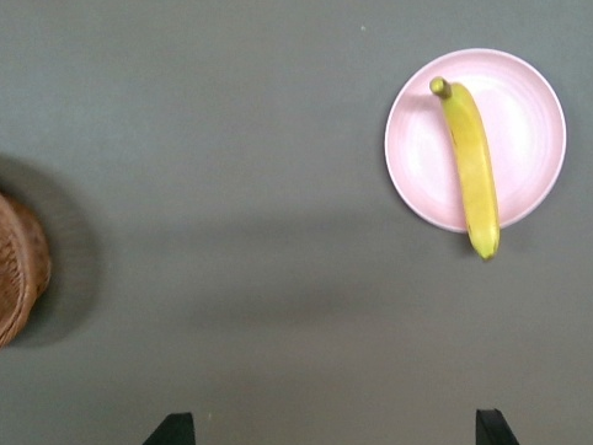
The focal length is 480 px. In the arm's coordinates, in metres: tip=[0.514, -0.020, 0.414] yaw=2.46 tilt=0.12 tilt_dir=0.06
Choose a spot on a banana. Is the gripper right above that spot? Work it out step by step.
Banana: pixel (464, 119)
Spot straight below the gripper: (384, 227)
Offset right in the image ≈ 0.090 m
Offset up in the image ≈ 0.123 m
Image right, in the arm's axes = (cos(yaw), sin(yaw)) = (cos(2.46), sin(2.46)) = (-0.777, 0.630)
Image up, in the arm's axes = (-sin(yaw), cos(yaw)) = (-0.630, -0.777)
Move = offset right * image right + offset up * image up = 0.090 * (-0.777, 0.630) + 0.123 * (-0.630, -0.777) = (-0.147, -0.039) m
Goal = tip + move = (0.514, -0.020) + (-0.147, -0.039) = (0.367, -0.059) m
Distance to move = sqrt((-0.147)^2 + (-0.039)^2) = 0.152 m
Lined up (within 0.02 m)? 0.152 >= 0.02, so no
